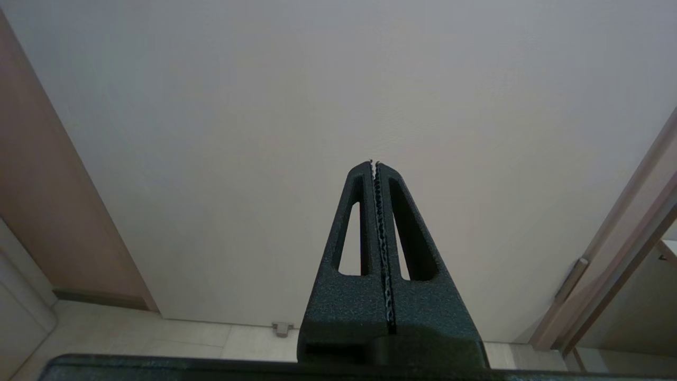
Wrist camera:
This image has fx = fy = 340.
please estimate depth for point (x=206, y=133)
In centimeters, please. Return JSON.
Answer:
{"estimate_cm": 54.0}
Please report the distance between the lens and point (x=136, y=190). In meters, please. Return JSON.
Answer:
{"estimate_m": 0.629}
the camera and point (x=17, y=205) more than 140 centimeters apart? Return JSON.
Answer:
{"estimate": false}
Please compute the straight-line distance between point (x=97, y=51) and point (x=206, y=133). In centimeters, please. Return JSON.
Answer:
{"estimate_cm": 18.0}
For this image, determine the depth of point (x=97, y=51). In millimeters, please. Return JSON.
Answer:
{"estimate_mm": 479}
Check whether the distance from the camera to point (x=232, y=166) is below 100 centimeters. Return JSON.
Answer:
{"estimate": true}
